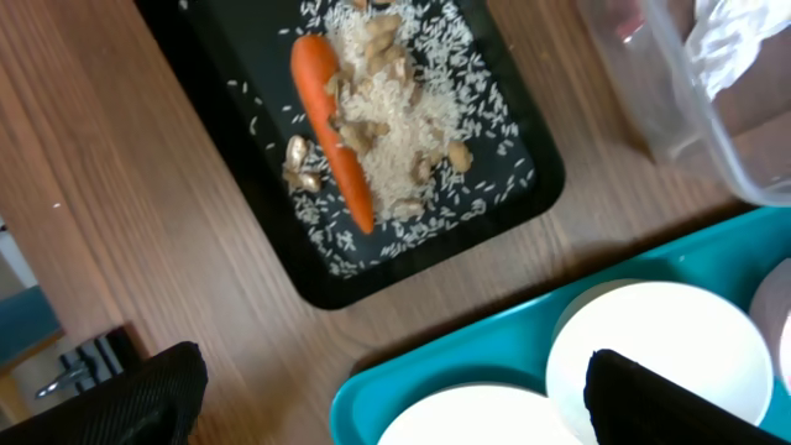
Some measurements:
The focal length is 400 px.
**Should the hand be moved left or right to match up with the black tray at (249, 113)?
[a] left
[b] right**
a

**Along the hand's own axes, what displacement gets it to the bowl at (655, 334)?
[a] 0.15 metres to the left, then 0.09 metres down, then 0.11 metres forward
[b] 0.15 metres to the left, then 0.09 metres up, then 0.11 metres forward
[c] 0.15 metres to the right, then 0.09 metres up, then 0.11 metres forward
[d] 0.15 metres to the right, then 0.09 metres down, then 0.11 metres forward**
d

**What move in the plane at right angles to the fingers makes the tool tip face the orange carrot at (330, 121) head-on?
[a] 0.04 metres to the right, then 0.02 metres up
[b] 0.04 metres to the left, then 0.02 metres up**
b

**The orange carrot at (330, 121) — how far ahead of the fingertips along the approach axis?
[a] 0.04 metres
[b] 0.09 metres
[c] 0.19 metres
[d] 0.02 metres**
c

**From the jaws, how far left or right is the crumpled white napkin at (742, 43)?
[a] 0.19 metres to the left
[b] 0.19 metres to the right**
b

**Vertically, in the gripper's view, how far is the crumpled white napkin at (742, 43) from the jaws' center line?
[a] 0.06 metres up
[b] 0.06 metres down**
a

